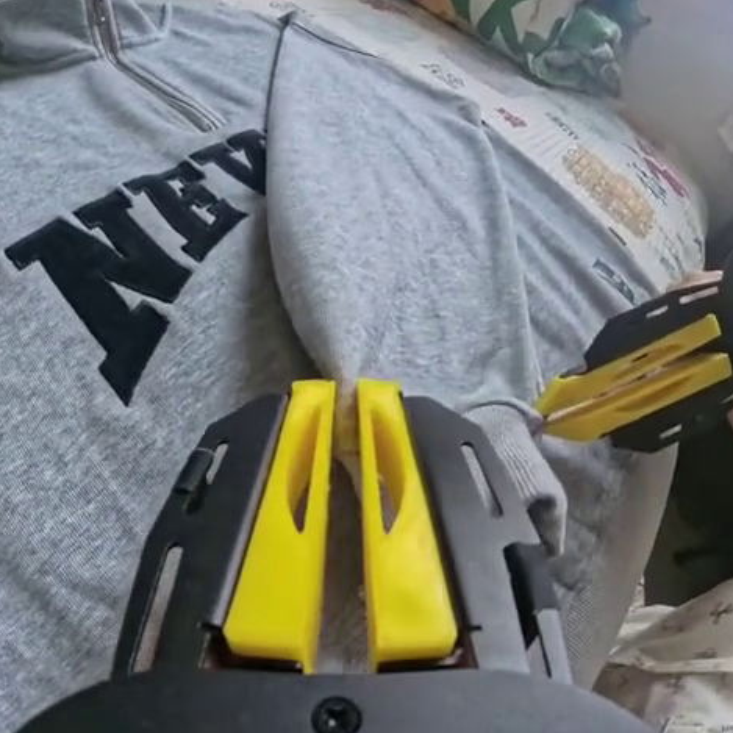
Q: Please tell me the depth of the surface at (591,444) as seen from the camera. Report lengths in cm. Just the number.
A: 24.2
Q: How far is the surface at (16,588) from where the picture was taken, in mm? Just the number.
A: 118
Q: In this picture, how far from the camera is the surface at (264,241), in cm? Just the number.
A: 23.9
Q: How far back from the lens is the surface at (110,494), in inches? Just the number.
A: 5.9
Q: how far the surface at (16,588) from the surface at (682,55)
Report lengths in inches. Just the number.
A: 59.5
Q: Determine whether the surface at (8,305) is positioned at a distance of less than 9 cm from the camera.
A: No.
